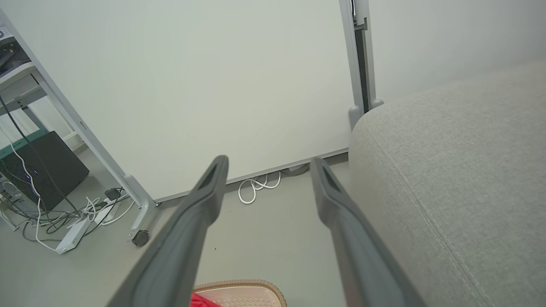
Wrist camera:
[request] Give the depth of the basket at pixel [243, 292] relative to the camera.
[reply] Around 43.3 cm.
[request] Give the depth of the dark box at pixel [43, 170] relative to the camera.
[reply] Around 152.6 cm.
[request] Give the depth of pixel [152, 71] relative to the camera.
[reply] Around 66.7 cm.
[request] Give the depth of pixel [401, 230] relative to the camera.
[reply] Around 26.3 cm.
